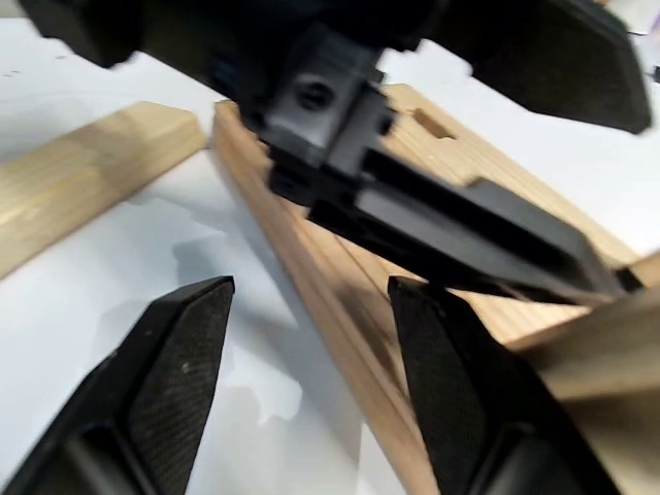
What's the depth of the spot at (x=423, y=119) in this frame?
(A) 16cm
(B) 25cm
B
quick check: the spot at (x=22, y=217) or the spot at (x=209, y=301) closer to cam?
(A) the spot at (x=22, y=217)
(B) the spot at (x=209, y=301)
B
How far do you reckon the spot at (x=319, y=120) is from the spot at (x=52, y=244)?
(A) 13cm
(B) 6cm
A
Now find how far the spot at (x=111, y=211) is from the spot at (x=209, y=301).
(A) 18cm
(B) 10cm
B
